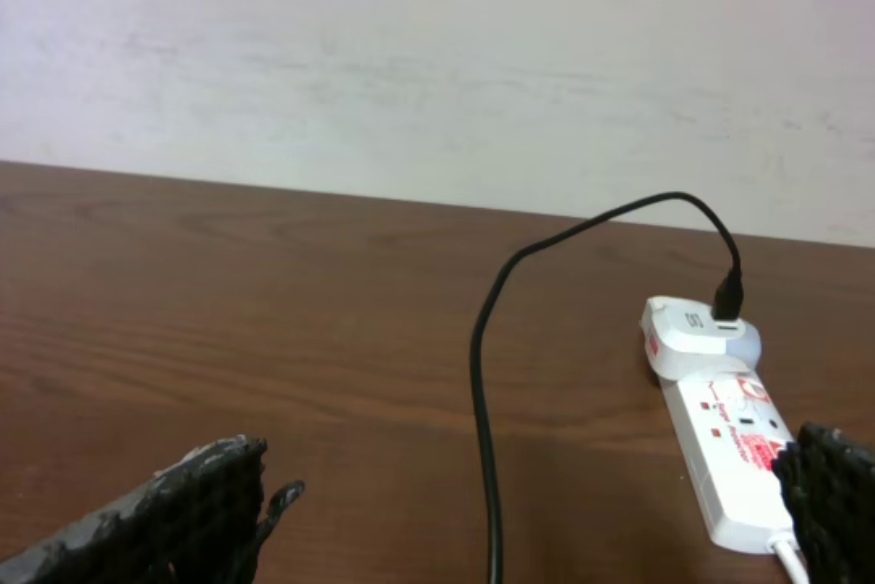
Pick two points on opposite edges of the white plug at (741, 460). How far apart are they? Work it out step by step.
Actual size ≈ 16.0 cm
Edges: (688, 301), (772, 552)
Apparent size = sqrt((772 - 688)^2 + (552 - 301)^2) = 265 px
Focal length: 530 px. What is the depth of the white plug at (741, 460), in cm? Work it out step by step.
Distance = focal length * actual size / apparent size = 530 * 16.0 / 265 = 32.0 cm
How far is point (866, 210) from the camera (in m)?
0.610
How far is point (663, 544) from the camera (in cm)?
26.8
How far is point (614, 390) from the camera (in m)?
0.366
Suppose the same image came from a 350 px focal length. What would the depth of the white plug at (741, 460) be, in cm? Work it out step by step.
Distance = focal length * actual size / apparent size = 350 * 16.0 / 265 = 21.1 cm
